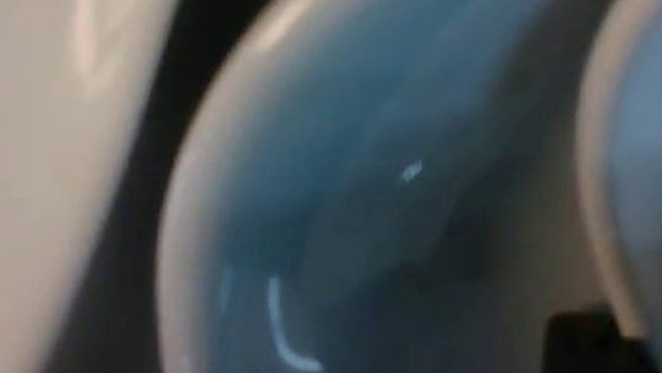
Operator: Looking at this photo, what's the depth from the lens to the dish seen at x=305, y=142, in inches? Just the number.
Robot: 3.8
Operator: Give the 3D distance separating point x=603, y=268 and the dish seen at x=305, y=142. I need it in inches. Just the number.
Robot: 1.2
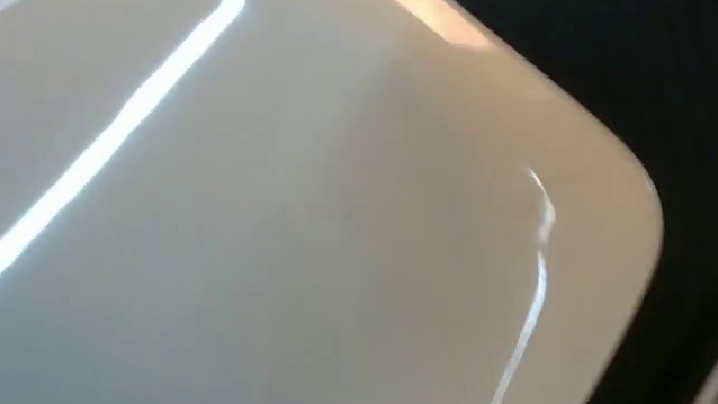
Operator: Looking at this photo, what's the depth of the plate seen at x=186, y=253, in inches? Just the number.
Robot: 12.1
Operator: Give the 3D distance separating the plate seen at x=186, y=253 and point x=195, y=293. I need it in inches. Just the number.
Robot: 0.5
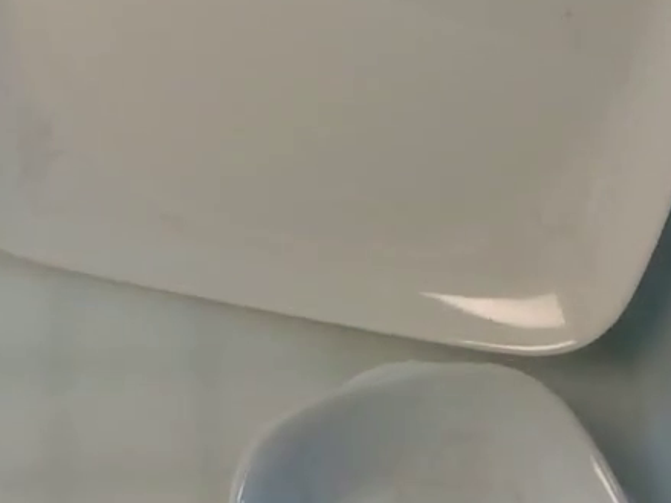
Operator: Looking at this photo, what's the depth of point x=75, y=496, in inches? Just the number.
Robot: 17.0
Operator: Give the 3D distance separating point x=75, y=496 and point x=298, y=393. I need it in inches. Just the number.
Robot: 3.2
